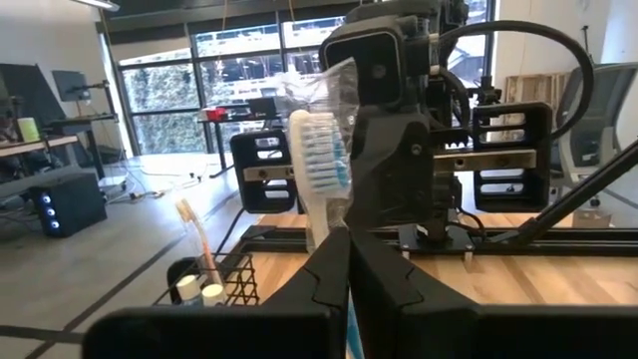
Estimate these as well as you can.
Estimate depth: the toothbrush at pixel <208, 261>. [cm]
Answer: 41.3 cm
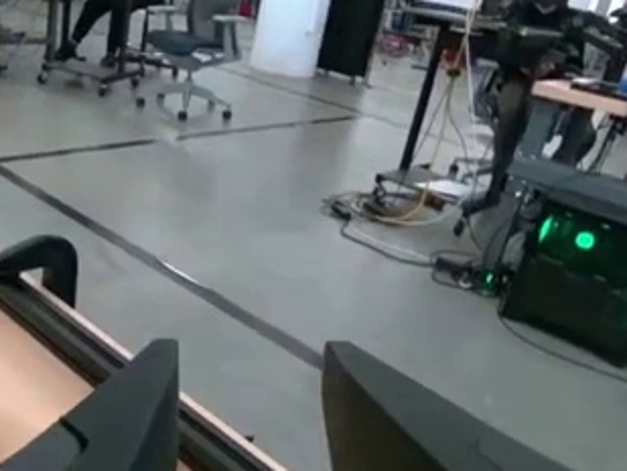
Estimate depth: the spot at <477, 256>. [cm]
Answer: 314.0 cm
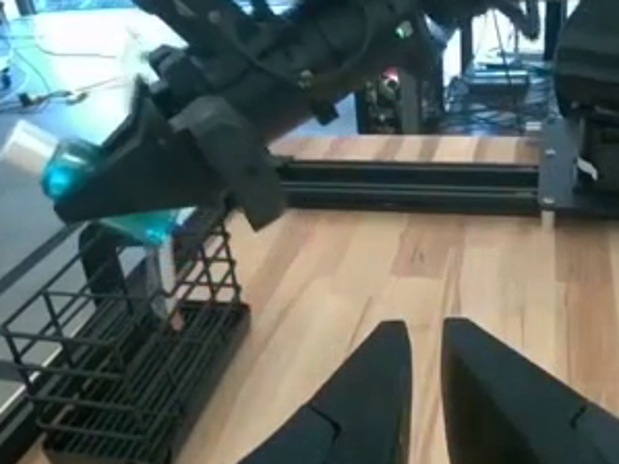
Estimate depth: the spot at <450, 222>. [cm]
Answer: 59.8 cm
